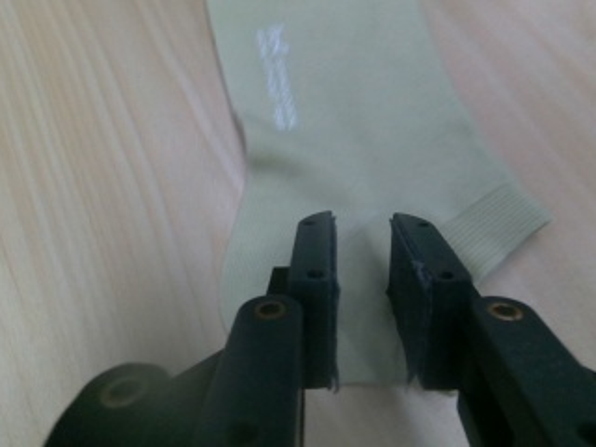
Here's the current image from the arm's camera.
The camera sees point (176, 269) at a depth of 0.124 metres.
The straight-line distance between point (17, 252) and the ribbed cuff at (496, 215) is 0.151 metres.
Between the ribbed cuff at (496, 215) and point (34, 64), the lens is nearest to the ribbed cuff at (496, 215).
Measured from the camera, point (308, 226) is 0.092 metres away.
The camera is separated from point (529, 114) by 0.142 metres.
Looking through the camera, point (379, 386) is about 0.111 metres away.
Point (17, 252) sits 0.130 metres from the camera.
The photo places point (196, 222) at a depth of 0.129 metres.
